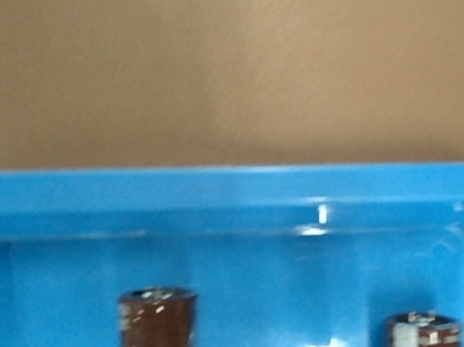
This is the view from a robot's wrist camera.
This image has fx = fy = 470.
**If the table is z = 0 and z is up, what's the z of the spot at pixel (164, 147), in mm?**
Its height is 0 millimetres.

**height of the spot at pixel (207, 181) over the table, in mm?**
It's 34 millimetres up.

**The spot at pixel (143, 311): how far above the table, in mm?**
It's 31 millimetres up.

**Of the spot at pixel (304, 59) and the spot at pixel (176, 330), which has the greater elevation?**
The spot at pixel (176, 330) is higher.

